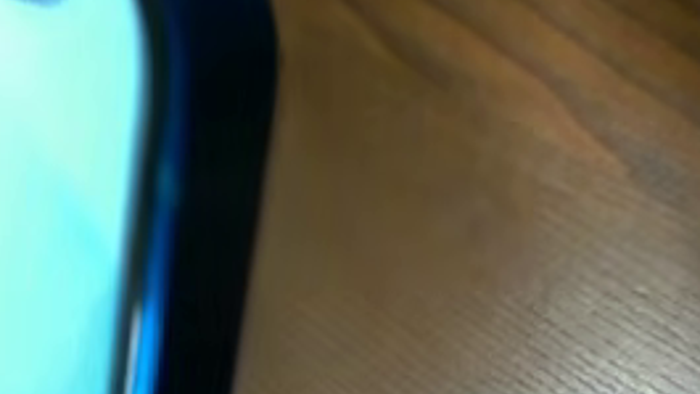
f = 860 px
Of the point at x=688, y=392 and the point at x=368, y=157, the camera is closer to the point at x=688, y=392.
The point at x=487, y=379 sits 25 cm from the camera.
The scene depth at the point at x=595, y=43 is 23 cm.
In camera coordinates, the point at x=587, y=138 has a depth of 23 cm.
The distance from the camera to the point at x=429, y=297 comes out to 27 cm.
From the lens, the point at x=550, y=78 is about 24 cm away.
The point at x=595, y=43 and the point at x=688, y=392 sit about 10 cm from each other.
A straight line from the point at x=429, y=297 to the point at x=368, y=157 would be 5 cm long.
